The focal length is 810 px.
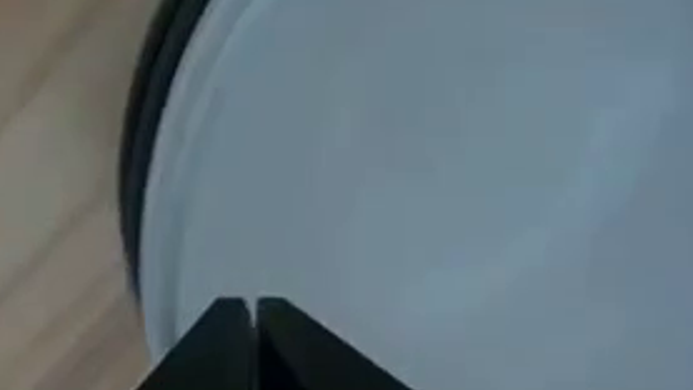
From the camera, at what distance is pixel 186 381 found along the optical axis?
0.08 m

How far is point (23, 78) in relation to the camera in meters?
0.19

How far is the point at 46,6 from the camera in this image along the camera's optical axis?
0.19m

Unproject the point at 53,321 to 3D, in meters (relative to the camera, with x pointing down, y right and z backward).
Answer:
(0.035, -0.081, -0.215)

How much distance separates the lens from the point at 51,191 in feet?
0.67

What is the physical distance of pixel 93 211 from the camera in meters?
0.21

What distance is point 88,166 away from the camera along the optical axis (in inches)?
8.09

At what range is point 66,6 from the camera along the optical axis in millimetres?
190

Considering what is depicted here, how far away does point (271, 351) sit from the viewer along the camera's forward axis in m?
0.09

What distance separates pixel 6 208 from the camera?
200mm
